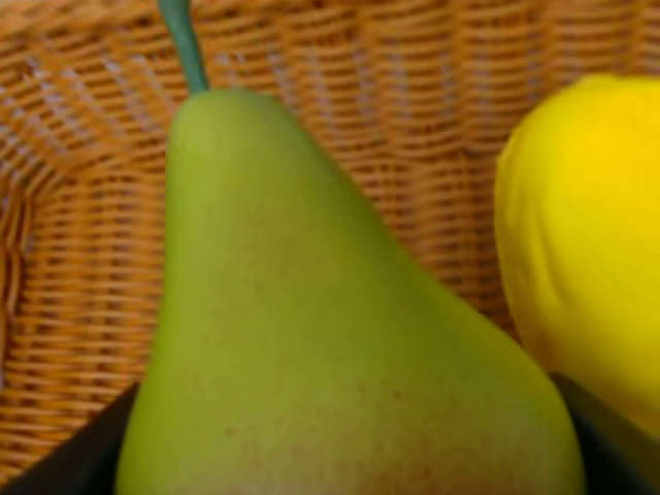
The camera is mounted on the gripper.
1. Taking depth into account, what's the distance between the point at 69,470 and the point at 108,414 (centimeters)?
1.6cm
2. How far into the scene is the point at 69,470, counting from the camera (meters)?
0.098m
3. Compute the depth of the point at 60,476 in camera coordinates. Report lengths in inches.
3.8in
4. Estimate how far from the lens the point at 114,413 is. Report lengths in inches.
4.5in
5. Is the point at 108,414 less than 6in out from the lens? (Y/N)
Y
